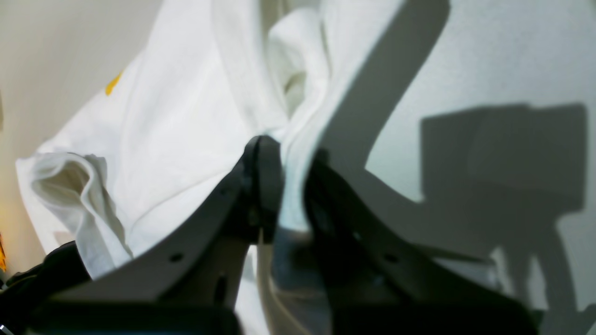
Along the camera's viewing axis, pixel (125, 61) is 17cm out.
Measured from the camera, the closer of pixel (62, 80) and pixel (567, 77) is pixel (567, 77).
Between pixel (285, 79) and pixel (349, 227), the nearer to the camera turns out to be pixel (349, 227).
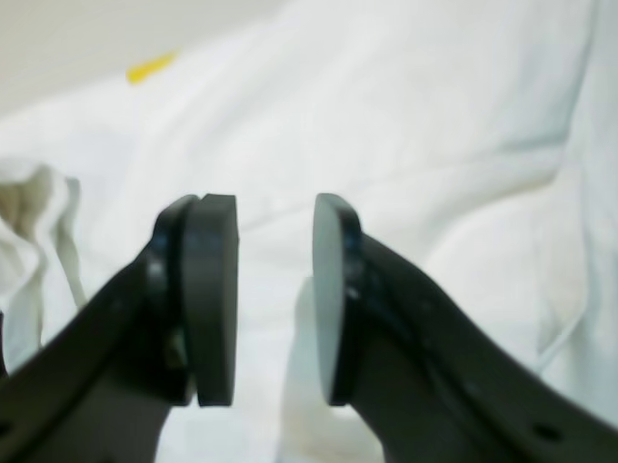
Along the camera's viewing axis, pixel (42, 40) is 25cm out.
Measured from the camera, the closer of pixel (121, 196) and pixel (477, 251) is pixel (477, 251).
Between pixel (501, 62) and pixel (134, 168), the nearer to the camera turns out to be pixel (501, 62).
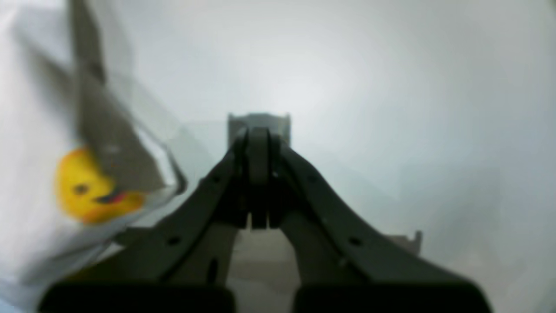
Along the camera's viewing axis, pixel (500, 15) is 11cm out.
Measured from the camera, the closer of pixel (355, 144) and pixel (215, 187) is pixel (215, 187).
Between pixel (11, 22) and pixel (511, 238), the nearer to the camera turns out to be pixel (11, 22).
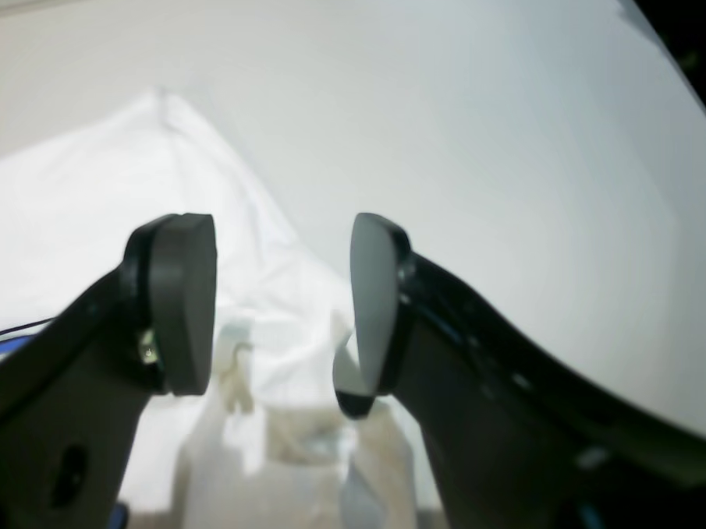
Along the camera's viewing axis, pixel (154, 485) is 19cm out.
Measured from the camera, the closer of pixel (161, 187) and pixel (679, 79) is pixel (161, 187).
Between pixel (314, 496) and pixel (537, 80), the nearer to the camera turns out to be pixel (314, 496).
